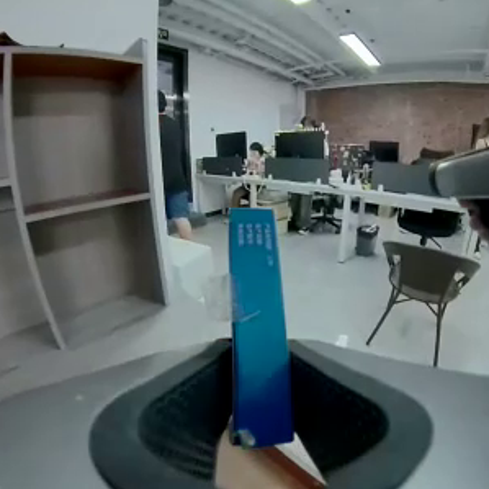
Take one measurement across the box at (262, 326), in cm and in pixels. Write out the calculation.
True size ~ 2.1 cm
Edges: (232, 327), (284, 326)
Apparent size = sqrt((284 - 232)**2 + (327 - 326)**2) = 52 px
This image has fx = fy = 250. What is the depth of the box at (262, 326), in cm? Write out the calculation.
Depth = focal length * true size / apparent size = 250 * 2.1 / 52 = 10.1 cm
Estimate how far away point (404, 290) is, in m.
1.236
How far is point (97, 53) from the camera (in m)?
0.376
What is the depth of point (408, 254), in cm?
113.8
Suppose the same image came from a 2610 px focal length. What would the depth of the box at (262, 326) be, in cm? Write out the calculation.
Depth = focal length * true size / apparent size = 2610 * 2.1 / 52 = 105.4 cm
